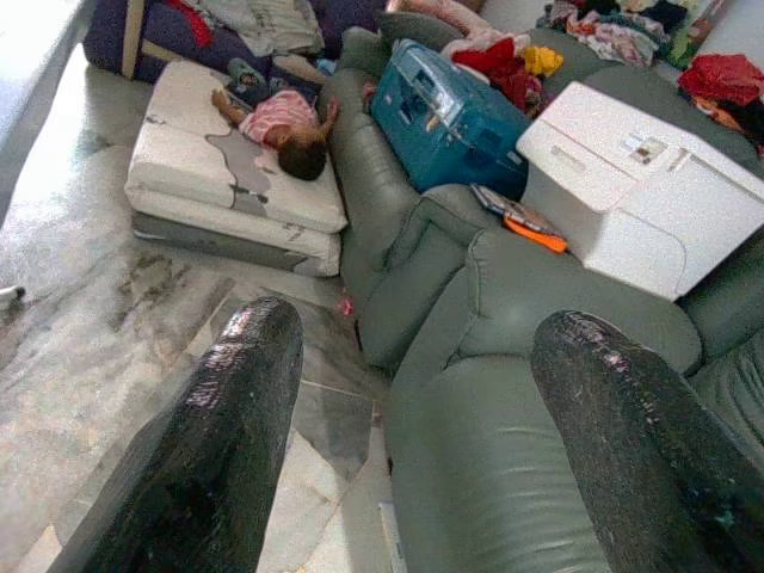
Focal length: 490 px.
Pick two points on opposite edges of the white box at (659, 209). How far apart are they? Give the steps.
Real size ≈ 48.3 cm
Endpoints: (518, 146), (737, 244)
Apparent size = √((737 - 518)² + (244 - 146)²) = 240 px
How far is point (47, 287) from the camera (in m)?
1.004
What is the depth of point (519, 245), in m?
0.875
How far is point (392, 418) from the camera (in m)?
1.012
